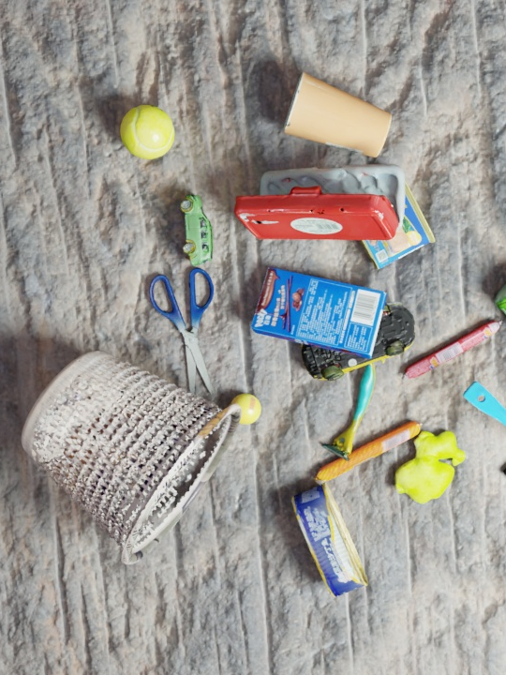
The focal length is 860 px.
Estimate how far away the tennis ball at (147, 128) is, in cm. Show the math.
Endpoints: (119, 132), (175, 132)
Physical span ~ 6.9 cm
Span in pixels = 175 - 119 = 56 px
Depth = focal length * physical span / span in pixels = 860 * 6.9 / 56 = 106.0 cm
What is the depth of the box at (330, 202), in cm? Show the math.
Endpoints: (235, 202), (403, 202)
Physical span ~ 20.5 cm
Span in pixels = 403 - 235 = 168 px
Depth = focal length * physical span / span in pixels = 860 * 20.5 / 168 = 104.9 cm
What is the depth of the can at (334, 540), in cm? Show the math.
Endpoints: (307, 489), (350, 591)
Physical span ~ 14.5 cm
Span in pixels = sqrt((350 - 307)**2 + (591 - 489)**2) = 111 px
Depth = focal length * physical span / span in pixels = 860 * 14.5 / 111 = 112.3 cm
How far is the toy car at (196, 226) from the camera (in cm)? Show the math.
Endpoints: (195, 194), (199, 266)
Physical span ~ 9.1 cm
Span in pixels = sqrt((199 - 195)**2 + (266 - 194)**2) = 72 px
Depth = focal length * physical span / span in pixels = 860 * 9.1 / 72 = 108.7 cm
